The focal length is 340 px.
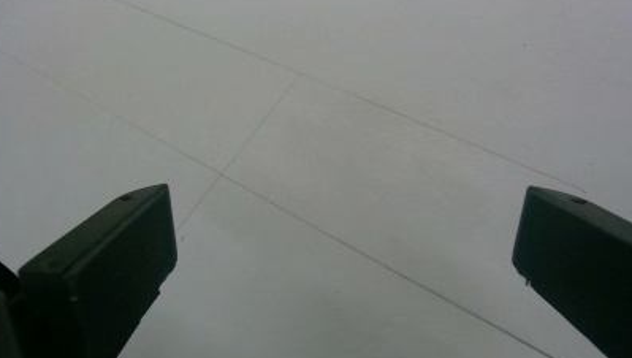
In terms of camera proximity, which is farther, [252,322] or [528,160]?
[528,160]

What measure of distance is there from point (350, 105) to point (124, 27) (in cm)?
20.3

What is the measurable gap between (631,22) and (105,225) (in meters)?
0.341

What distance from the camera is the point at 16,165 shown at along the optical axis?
0.226m

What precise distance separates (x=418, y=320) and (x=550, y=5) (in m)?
0.253

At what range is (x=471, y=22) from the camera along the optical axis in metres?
0.257

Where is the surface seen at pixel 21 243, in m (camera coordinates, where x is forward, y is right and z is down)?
(0.201, -0.177, 0.038)

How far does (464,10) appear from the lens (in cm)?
26.4

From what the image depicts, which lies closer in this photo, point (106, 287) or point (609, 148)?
point (106, 287)

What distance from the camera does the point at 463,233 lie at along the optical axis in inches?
7.36

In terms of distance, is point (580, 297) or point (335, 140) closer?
point (580, 297)

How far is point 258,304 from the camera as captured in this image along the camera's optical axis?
0.178 metres

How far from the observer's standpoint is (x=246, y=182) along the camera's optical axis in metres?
0.209

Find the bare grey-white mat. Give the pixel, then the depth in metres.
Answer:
(333, 148), 0.216 metres

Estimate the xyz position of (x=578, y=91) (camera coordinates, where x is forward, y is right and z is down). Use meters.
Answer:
(0.223, 0.170, -0.057)

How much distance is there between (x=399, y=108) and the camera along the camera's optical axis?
0.226 metres

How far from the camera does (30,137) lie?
236 millimetres

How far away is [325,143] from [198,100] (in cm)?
9.7
